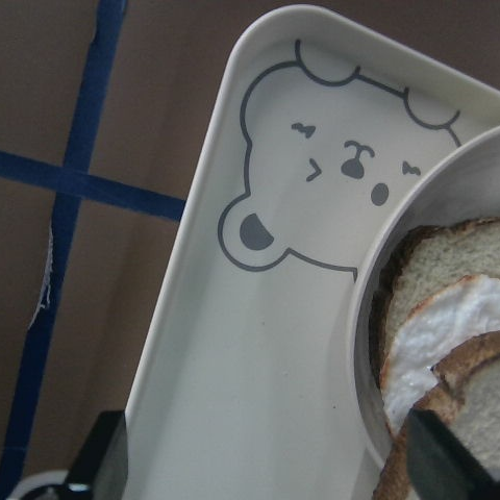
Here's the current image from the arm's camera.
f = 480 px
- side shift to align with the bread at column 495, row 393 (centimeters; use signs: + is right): 9.4
